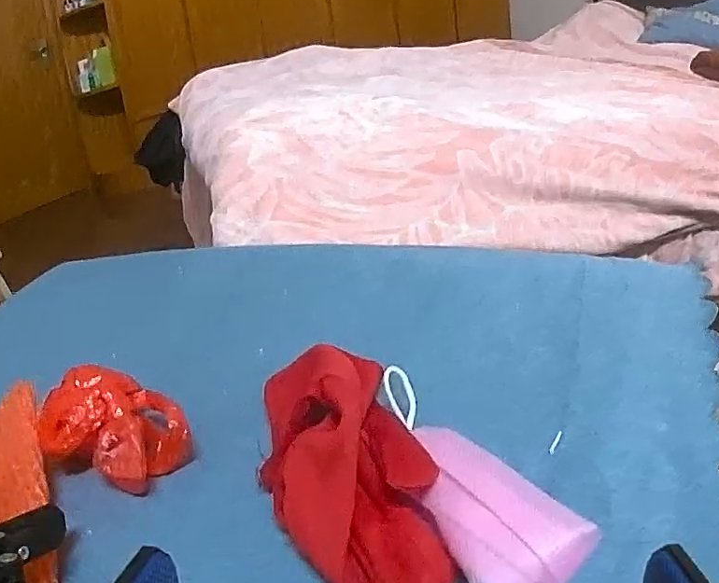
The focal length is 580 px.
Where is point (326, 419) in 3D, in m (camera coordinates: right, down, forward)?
(-0.013, 0.048, 0.213)

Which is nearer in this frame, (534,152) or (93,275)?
(93,275)

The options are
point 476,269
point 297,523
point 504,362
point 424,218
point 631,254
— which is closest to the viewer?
point 297,523

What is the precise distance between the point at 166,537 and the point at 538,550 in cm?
15.1

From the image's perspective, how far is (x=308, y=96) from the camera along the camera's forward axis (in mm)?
818

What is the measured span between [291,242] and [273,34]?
2.719m

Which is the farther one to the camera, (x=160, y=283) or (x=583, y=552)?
(x=160, y=283)

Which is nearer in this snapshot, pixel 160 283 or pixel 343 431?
pixel 343 431

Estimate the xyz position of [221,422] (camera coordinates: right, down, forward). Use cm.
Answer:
(-7.1, 6.4, 27.9)

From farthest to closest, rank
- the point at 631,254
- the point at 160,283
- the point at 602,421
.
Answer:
the point at 631,254 → the point at 160,283 → the point at 602,421

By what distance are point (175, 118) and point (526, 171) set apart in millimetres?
1346

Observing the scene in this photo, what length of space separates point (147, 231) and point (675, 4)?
242.4 cm

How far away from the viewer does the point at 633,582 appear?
163 mm

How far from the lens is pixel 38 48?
9.269 ft

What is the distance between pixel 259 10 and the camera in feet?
9.084

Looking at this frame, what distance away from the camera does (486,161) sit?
2.051 ft

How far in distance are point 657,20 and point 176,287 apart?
2.159 metres

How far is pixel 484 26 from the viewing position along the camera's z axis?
3220mm

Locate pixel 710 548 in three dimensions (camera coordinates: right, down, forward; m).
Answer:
(0.135, 0.095, 0.174)

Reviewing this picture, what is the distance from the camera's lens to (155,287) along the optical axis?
443 mm

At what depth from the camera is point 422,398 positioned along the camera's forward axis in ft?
0.889

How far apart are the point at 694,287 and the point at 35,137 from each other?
3614mm

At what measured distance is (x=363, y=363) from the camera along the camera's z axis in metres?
0.252
